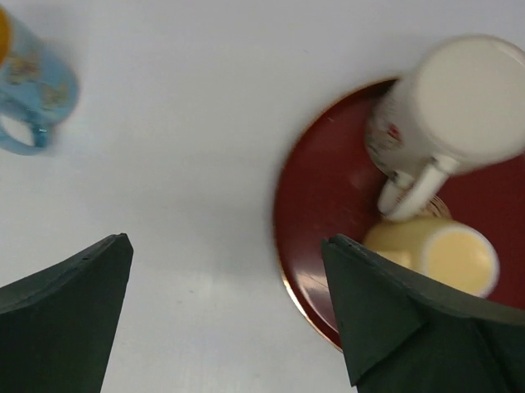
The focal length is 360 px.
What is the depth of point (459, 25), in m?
0.389
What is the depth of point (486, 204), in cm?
36.7
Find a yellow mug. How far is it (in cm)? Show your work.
Position in the image: (433, 246)
Endpoints: (381, 222), (497, 272)
Apparent size = √((497 − 381)² + (272 − 222)²) = 126 px
Physical size ≈ 9.9 cm
Depth = focal length × physical size / apparent size = 360 × 9.9 / 126 = 28.3 cm
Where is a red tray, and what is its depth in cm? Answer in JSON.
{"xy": [513, 198], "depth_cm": 36.5}
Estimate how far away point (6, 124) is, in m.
0.412
